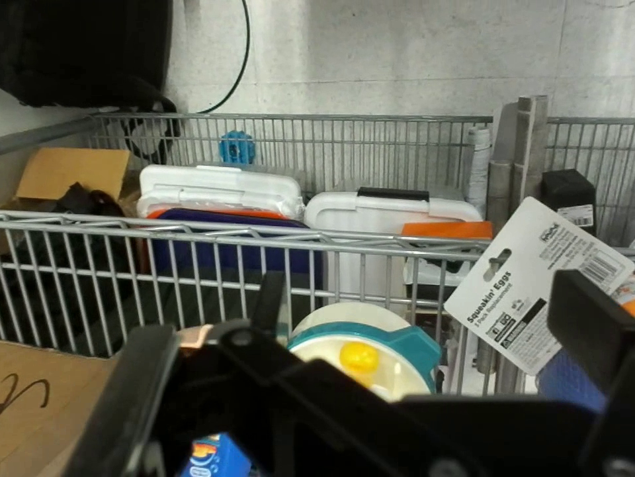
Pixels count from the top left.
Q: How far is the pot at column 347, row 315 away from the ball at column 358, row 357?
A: 1.7 inches.
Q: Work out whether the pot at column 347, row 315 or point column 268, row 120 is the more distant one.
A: Point column 268, row 120.
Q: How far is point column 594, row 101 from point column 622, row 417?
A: 39.5 inches.
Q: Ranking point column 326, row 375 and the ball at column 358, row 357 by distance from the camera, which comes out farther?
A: The ball at column 358, row 357.
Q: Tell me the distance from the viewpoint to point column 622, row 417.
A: 3.1 inches.
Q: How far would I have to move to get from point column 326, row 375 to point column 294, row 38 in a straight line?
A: 39.2 inches.
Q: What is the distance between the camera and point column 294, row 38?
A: 38.9 inches.
